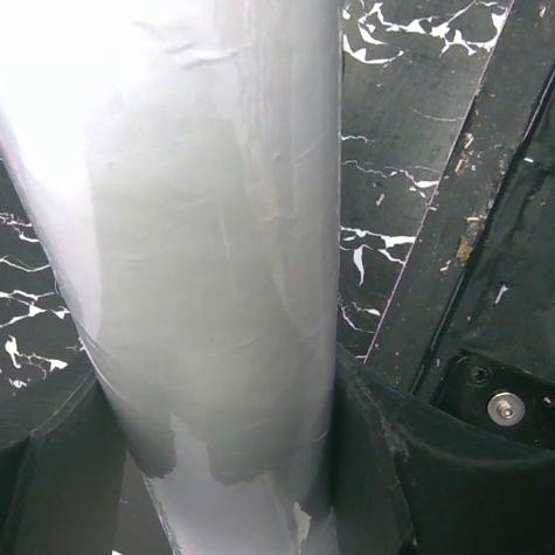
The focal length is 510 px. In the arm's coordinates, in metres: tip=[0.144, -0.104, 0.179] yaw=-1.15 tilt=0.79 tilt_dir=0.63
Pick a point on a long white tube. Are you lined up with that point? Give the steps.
Long white tube: pixel (158, 102)
Where the gripper would land if it went straight down: (226, 345)
Gap right in the image ≈ 0.009 m, ignoring height (the point only appears left of the landing spot because of the viewpoint)
Gap up in the image ≈ 0.050 m
Image right, in the arm's axes = (cos(yaw), sin(yaw)) = (cos(-1.15), sin(-1.15)) = (0.408, -0.913)
Image up, in the arm's axes = (-sin(yaw), cos(yaw)) = (0.913, 0.408)
Move = gap right × image right + gap up × image up = 0.009 × (0.408, -0.913) + 0.050 × (0.913, 0.408) = (0.049, 0.012) m
Target = tip + move = (0.144, -0.104) + (0.049, 0.012) = (0.193, -0.092) m
Length of the move = √(0.049² + 0.012²) = 0.050 m
Lined up (within 0.02 m)? 0.050 ≥ 0.02, so no
